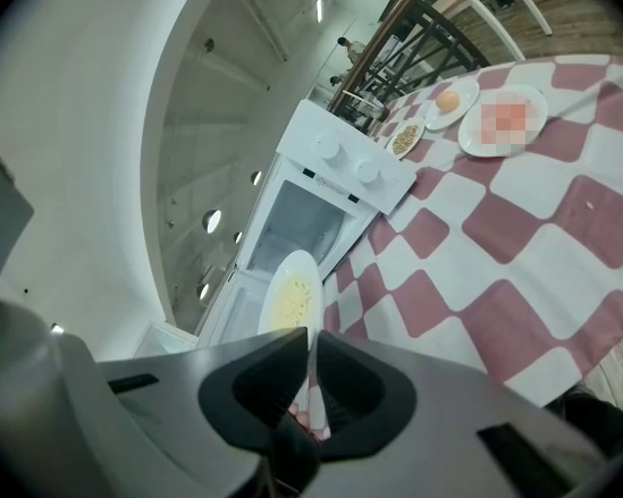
Comparing the point at (373,144) with the point at (227,125), the nearer to the camera is the point at (373,144).
The z-distance from the camera to the point at (325,377) is 9.5 centimetres.
The depth gap between the point at (411,140) and the farther point at (224,119) is 224.2 centimetres.
From the lens, the point at (339,203) is about 33.7 centimetres away.
The depth at the point at (176,193) is 244.1 centimetres.
